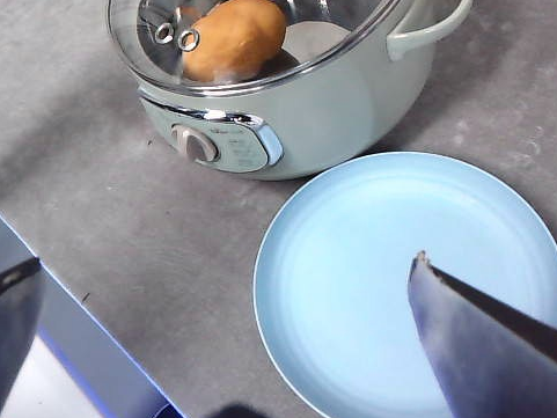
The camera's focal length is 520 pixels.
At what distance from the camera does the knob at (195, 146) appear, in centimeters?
In camera coordinates, the knob at (195, 146) has a depth of 38.9 cm.
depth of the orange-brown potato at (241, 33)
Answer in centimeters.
The estimated depth of the orange-brown potato at (241, 33) from the camera is 40.8 cm.
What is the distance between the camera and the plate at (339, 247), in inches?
The distance from the camera to the plate at (339, 247) is 15.8 in.
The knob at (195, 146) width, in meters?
The real width of the knob at (195, 146) is roughly 0.040 m.
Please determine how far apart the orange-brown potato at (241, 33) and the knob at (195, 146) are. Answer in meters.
The orange-brown potato at (241, 33) and the knob at (195, 146) are 0.098 m apart.
